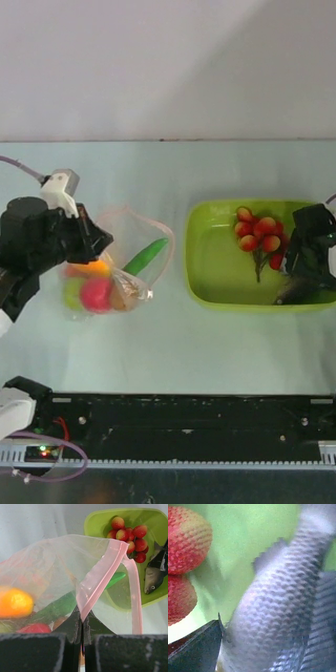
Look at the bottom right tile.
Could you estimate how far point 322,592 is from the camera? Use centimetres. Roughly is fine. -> ~13 cm
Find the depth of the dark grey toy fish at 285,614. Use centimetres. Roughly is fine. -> ~12 cm
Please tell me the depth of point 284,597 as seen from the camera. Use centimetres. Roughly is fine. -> ~12 cm
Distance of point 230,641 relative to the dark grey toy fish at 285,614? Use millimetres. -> ~35 mm
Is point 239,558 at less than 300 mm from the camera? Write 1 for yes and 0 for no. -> 1
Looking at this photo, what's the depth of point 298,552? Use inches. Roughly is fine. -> ~5 in
